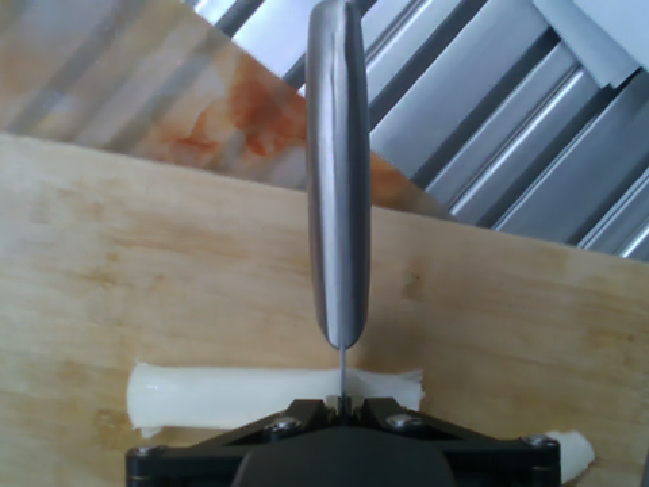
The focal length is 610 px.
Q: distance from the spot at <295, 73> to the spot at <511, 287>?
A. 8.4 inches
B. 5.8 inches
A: B.
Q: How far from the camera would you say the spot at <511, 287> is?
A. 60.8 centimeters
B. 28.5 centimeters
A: B.
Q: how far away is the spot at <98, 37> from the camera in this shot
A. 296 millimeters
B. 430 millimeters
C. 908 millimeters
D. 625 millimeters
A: A.
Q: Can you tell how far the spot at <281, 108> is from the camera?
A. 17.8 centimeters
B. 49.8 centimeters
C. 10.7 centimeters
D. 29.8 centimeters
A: D.
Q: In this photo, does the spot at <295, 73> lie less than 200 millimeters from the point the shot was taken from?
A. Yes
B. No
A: B.
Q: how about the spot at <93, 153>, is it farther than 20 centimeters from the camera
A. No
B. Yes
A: B.
